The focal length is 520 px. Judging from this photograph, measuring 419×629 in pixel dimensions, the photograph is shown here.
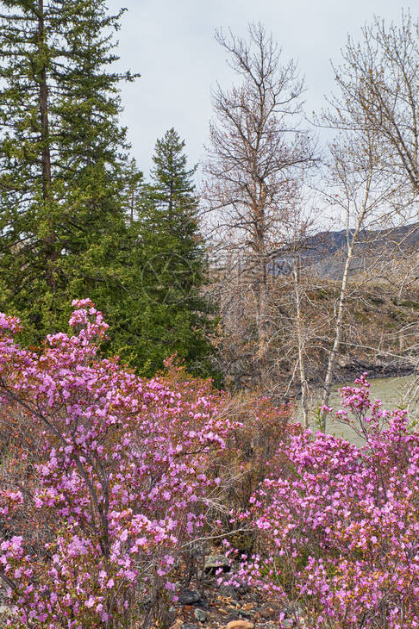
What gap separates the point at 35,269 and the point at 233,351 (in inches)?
221

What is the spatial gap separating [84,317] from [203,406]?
248cm

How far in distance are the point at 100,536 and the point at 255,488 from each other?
419 centimetres

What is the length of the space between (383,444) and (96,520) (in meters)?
2.67

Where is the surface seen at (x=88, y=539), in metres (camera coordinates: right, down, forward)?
(-0.67, 1.24, 2.99)

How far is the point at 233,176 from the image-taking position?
13.7 metres

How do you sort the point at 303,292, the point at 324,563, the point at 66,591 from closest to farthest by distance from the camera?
the point at 66,591
the point at 324,563
the point at 303,292

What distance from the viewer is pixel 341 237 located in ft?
41.2

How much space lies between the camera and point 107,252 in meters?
14.1

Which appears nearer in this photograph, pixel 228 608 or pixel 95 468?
pixel 95 468

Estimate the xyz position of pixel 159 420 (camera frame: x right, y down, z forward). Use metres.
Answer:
(-0.41, 0.87, 4.42)

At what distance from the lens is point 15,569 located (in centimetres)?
288

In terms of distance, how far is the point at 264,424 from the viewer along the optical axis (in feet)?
24.7

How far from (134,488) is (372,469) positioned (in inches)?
86.7

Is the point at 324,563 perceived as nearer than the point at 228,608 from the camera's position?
Yes

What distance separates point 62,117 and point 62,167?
4.24 ft

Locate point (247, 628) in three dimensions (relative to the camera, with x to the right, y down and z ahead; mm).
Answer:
(326, 2630, 4575)

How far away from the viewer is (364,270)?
10.6 meters

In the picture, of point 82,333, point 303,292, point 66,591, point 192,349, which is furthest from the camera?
point 192,349

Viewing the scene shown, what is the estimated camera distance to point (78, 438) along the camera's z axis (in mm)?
2986

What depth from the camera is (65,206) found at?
39.6ft

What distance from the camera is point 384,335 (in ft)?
33.3

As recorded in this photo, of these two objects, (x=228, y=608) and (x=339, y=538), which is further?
(x=228, y=608)
